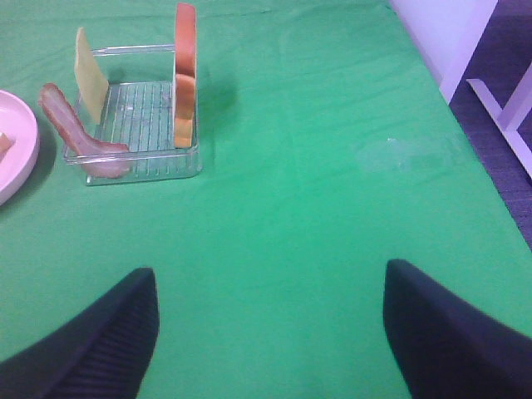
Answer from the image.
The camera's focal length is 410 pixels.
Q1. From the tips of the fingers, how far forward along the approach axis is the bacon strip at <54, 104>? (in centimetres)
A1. 30.5

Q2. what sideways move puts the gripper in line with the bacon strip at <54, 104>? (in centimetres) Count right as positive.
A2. -19.6

